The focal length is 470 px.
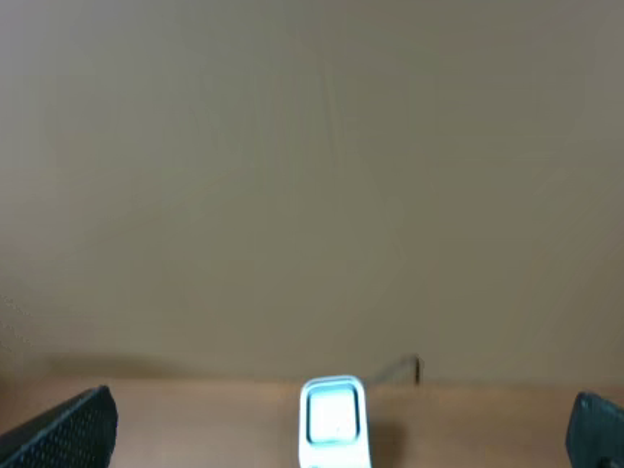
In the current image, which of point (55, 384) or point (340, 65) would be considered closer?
point (340, 65)

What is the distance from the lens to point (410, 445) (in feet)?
2.102

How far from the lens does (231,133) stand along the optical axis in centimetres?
59.9

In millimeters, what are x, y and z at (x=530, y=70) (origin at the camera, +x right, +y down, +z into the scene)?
(227, -170, 472)

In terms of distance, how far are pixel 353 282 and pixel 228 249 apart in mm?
187

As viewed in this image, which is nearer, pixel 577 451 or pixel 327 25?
pixel 577 451

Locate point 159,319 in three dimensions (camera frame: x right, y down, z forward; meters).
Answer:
(-0.256, 0.145, 0.806)

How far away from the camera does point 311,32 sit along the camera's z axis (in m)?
0.514

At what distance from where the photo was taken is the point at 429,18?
47.4cm

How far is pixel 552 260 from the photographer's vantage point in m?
0.569

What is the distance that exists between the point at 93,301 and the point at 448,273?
599 millimetres

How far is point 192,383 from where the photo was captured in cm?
87.0

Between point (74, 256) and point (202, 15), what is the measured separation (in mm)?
456

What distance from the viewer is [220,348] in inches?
31.71

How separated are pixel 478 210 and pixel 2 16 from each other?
2.082ft

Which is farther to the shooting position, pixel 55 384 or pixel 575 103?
pixel 55 384

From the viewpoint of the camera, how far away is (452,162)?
1.776 feet

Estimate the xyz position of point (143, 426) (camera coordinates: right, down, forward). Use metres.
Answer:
(-0.280, 0.323, 0.795)

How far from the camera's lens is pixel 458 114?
51.4 cm

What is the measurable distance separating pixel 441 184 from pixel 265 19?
27.4 cm

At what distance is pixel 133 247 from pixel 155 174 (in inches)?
5.62

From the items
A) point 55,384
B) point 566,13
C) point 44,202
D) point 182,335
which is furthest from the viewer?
point 55,384

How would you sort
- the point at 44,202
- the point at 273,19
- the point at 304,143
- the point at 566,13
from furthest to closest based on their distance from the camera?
the point at 44,202
the point at 304,143
the point at 273,19
the point at 566,13
